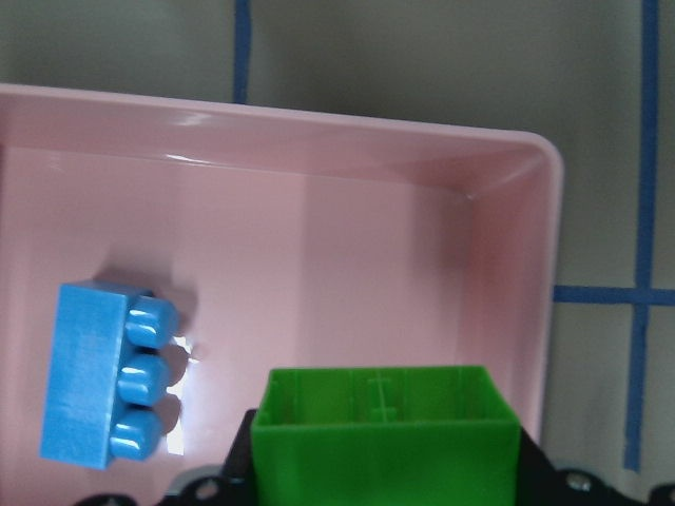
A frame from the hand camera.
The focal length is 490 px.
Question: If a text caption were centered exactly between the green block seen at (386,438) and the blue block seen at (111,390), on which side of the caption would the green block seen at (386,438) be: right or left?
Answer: right

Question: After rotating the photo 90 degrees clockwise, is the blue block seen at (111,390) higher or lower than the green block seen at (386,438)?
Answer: higher

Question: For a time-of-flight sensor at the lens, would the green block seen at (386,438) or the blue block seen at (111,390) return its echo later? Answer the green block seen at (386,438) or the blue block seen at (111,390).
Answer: the blue block

